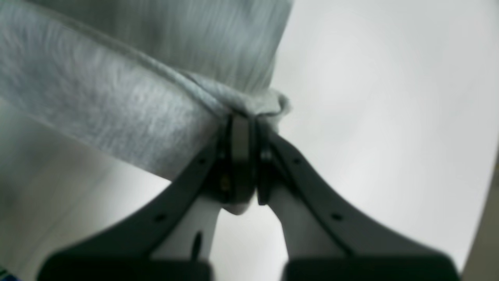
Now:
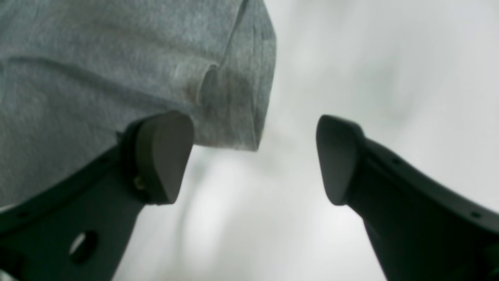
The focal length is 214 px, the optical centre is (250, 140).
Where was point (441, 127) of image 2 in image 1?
[357, 84]
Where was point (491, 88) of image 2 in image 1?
[387, 66]
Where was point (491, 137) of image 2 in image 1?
[384, 96]
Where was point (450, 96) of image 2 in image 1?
[363, 66]
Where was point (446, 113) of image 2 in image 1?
[361, 76]
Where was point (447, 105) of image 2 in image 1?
[361, 71]
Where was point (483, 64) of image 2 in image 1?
[384, 51]
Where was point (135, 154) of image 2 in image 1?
on the gripper
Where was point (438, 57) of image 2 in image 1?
[359, 41]
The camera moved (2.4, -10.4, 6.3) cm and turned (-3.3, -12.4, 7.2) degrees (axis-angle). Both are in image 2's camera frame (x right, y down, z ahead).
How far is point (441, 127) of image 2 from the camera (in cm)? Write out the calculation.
Same point in image 1: (357, 84)
Lens distortion: small
Corrected for the turn = (357, 84) rotated by (3.3, 12.4, -7.2) degrees = (415, 43)
Disparity in y = 43 - 127 = -84 px
Pixels from centre = 43 - 140 = -97 px
Depth = (focal length × move down - pixels from centre × move ahead) / disparity = (214 × (-10.4) - (-97) × 6.3) / (-84) = (-2225.6 - (-611.1)) / (-84) = -1614.5 / (-84) = 19.2 cm
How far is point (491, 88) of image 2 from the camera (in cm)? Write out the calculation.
Same point in image 1: (387, 66)
Lens distortion: too large to triangulate
Estimated depth ≈ 19.0 cm
